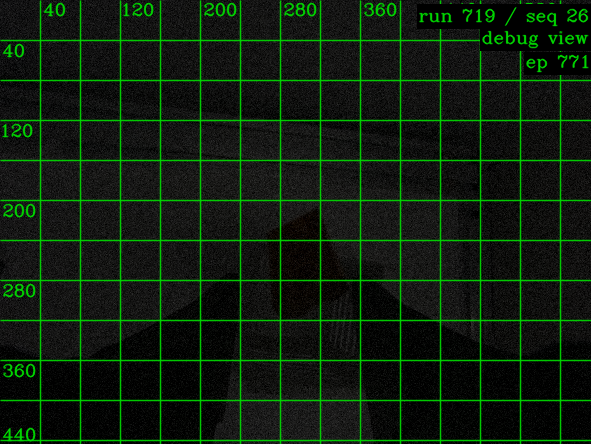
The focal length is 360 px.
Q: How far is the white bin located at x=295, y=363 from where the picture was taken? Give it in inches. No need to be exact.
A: approx. 10 inches
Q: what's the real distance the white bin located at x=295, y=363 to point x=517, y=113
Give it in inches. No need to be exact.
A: approx. 12 inches
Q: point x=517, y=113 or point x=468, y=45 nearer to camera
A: point x=468, y=45
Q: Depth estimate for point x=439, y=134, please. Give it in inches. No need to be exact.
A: approx. 16 inches
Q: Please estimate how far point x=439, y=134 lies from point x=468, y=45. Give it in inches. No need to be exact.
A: approx. 6 inches
